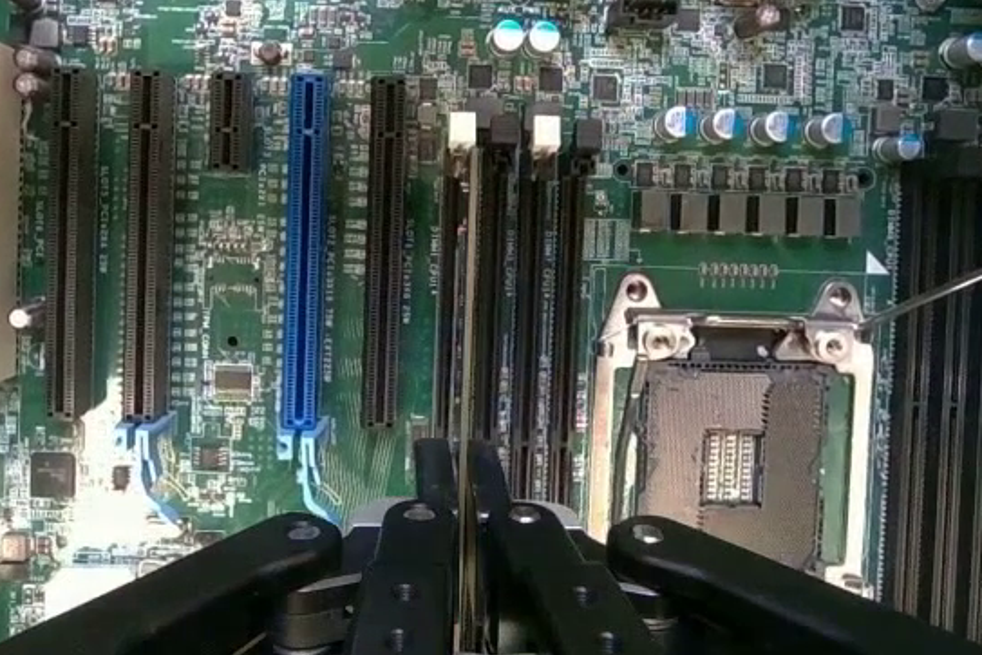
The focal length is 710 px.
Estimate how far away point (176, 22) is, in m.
0.188
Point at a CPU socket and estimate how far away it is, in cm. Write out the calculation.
Location: (738, 444)
Edges: (591, 427), (871, 437)
Size in the image = sqrt((871 - 591)^2 + (437 - 427)^2) = 280 px
Physical size ≈ 7.7 cm
Distance from the camera = focal length * physical size / size in the image = 710 * 7.7 / 280 = 19.5 cm
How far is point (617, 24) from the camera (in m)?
0.185
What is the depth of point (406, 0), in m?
0.189
